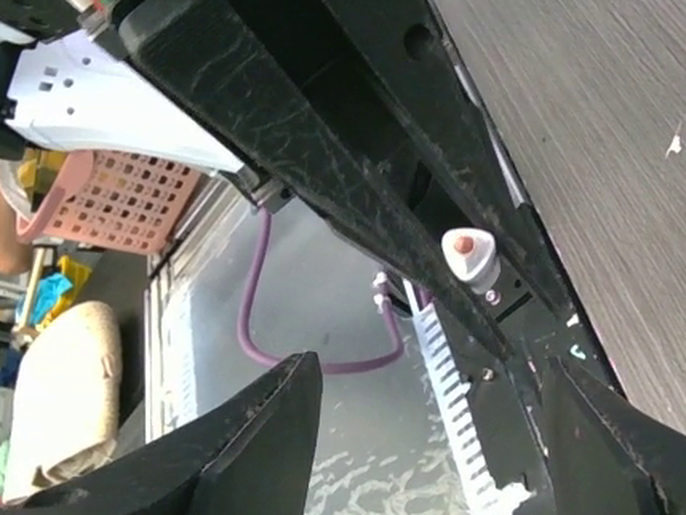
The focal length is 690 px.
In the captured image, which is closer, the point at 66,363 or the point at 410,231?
the point at 410,231

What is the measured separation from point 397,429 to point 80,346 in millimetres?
703

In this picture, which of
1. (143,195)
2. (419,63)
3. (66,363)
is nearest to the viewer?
(419,63)

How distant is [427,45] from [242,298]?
646 millimetres

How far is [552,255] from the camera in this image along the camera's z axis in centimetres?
44.6

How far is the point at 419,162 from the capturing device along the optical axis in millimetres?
179

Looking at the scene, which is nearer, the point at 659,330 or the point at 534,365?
the point at 659,330

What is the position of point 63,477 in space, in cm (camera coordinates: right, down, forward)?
(-38.7, 31.0, 101.8)

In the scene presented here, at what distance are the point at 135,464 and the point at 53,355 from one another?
110.3 centimetres

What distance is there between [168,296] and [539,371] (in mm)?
649

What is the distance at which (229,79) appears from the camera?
155 millimetres

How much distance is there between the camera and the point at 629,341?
14.89 inches

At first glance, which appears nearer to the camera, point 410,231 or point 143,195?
point 410,231

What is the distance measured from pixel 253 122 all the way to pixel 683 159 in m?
0.32

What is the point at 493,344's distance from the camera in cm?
18.4

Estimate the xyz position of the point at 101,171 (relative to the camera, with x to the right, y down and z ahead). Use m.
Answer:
(-0.300, -0.107, 0.931)

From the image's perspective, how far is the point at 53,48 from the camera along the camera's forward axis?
0.46m

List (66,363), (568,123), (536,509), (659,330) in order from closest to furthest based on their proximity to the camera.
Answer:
(659,330)
(536,509)
(568,123)
(66,363)

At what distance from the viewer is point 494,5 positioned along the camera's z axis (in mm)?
579

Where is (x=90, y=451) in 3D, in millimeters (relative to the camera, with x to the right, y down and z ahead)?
(-340, 267, 990)

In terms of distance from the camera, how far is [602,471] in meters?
0.09

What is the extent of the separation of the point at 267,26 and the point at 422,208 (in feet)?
0.20

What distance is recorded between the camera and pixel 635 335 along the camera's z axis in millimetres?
377
